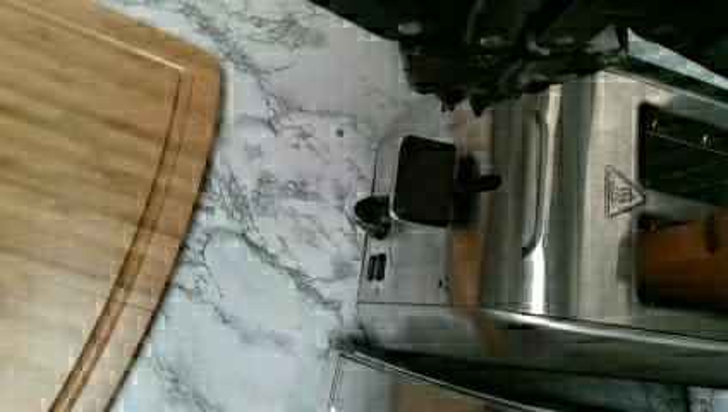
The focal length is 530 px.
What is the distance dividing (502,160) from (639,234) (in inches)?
2.48

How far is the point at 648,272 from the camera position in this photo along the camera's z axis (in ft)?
0.769

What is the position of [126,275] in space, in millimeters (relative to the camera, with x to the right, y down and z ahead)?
(-143, 44, 308)

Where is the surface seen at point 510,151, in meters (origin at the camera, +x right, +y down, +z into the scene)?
(0.058, -0.020, 0.221)

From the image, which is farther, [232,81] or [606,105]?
[232,81]

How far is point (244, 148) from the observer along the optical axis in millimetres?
360

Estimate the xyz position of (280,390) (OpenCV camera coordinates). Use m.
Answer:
(-0.059, 0.123, 0.342)

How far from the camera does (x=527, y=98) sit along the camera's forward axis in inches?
8.69

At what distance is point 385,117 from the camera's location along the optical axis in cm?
39.6

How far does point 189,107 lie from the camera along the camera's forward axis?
0.334 m

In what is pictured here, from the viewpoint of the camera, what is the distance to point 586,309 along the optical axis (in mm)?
206

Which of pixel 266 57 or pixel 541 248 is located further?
pixel 266 57

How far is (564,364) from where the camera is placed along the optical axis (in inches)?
8.26

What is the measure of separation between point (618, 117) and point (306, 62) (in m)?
0.231

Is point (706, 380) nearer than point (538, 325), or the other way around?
point (538, 325)

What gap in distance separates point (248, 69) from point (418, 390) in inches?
9.74

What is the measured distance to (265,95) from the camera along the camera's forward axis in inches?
14.57

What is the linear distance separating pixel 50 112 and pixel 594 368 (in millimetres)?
316

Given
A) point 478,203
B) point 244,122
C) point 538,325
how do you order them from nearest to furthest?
point 538,325
point 478,203
point 244,122

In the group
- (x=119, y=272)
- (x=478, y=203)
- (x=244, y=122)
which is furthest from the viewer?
(x=244, y=122)

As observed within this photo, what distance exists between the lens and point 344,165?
380mm

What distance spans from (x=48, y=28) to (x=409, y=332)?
275 millimetres

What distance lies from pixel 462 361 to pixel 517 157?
9.3cm
